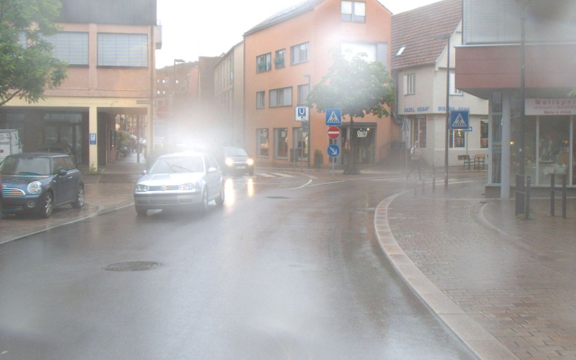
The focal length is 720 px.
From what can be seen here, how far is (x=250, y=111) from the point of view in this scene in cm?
6106

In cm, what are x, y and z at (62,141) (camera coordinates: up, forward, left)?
(208, 4016, 1261)

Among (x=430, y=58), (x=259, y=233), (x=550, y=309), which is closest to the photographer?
(x=550, y=309)

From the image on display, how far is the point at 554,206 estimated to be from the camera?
1860 centimetres

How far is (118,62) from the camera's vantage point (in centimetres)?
3409

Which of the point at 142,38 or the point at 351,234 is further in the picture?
the point at 351,234

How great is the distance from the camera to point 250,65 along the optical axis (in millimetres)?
60953

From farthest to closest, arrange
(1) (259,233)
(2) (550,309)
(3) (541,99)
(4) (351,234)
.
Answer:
(4) (351,234) > (3) (541,99) > (1) (259,233) > (2) (550,309)

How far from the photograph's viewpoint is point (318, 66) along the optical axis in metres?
49.1

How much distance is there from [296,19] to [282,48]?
127 inches

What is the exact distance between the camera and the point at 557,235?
12725mm

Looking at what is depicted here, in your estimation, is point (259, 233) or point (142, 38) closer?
point (259, 233)

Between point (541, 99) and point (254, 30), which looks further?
point (254, 30)

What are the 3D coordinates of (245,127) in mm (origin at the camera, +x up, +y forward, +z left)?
(4318, 62217, 3667)

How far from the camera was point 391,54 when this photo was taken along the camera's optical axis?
180 feet

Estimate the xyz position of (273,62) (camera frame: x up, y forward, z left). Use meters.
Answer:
(8.82, 56.02, 1.18)

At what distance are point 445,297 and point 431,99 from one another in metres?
41.8

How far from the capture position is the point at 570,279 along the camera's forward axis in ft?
28.1

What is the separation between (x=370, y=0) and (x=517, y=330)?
46153 millimetres

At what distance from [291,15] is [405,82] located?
973 cm

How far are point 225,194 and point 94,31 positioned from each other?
16.8 metres

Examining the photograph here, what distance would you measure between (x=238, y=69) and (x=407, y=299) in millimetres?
59920

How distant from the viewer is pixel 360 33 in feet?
165
